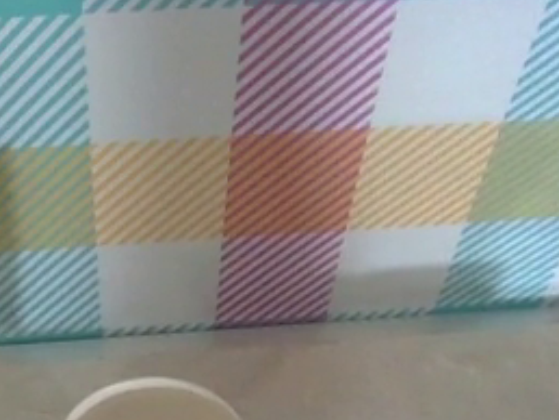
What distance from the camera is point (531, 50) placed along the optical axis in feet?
1.801

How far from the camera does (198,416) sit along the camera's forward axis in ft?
1.239

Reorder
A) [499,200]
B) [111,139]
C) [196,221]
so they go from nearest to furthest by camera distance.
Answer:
1. [111,139]
2. [196,221]
3. [499,200]

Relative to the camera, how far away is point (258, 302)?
0.651 metres

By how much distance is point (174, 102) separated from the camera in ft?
1.695

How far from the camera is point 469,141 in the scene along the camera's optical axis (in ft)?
1.927

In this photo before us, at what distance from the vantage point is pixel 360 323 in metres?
0.681

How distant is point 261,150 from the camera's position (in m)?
0.556

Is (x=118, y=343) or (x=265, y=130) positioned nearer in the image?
(x=265, y=130)

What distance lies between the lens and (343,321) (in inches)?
26.87

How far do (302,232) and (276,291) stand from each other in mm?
60

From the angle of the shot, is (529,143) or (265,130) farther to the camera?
(529,143)

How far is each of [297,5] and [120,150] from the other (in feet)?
0.447

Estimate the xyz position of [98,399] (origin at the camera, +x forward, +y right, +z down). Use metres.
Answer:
(0.372, -0.081, 0.085)

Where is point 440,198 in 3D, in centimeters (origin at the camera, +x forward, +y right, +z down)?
(61.6, 10.9, -0.6)

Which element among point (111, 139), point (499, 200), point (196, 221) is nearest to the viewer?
point (111, 139)

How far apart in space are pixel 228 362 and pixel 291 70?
0.220m

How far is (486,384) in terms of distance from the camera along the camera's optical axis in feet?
2.072

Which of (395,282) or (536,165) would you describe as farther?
(395,282)

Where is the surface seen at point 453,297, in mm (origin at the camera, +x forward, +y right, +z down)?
(692, 135, 70)

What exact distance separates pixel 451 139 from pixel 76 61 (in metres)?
0.248

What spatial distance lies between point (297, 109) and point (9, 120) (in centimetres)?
17.4

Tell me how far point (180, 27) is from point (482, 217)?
0.273 meters
